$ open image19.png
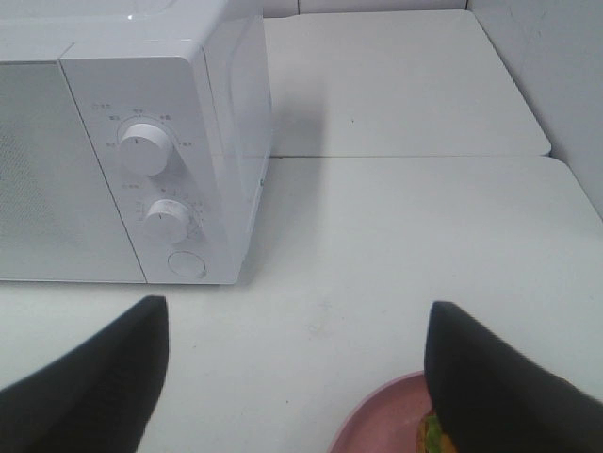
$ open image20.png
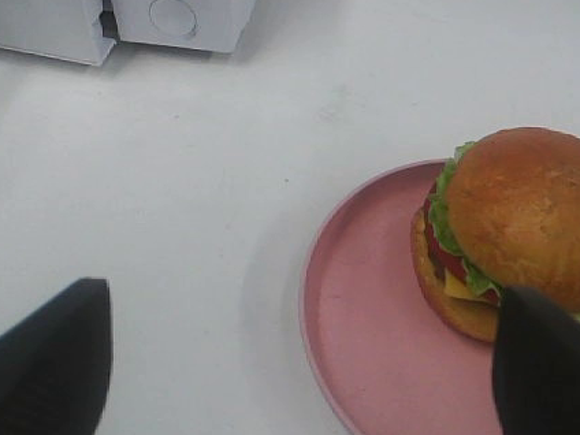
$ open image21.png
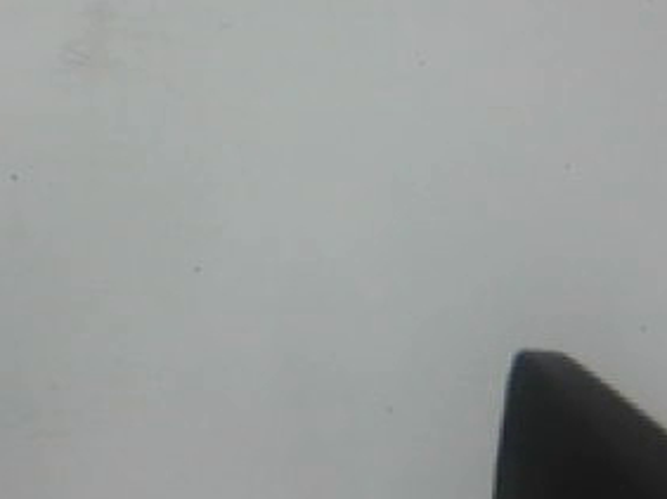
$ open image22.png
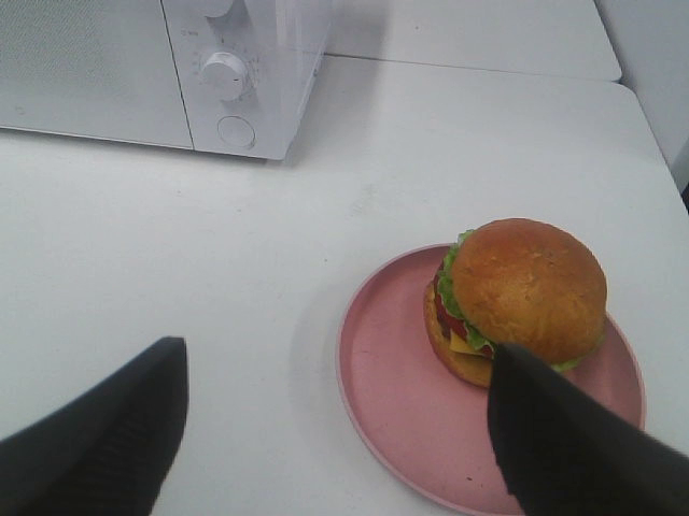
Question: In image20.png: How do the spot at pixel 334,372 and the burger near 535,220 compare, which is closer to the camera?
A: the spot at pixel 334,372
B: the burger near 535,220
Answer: B

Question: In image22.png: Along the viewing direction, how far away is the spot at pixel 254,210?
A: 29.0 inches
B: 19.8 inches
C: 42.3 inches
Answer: B

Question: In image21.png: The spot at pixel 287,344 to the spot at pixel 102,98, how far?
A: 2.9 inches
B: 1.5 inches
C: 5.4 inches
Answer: C

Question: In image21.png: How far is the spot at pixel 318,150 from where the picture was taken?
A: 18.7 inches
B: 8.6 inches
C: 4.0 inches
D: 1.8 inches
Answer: A

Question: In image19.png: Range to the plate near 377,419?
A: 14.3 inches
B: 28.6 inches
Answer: A

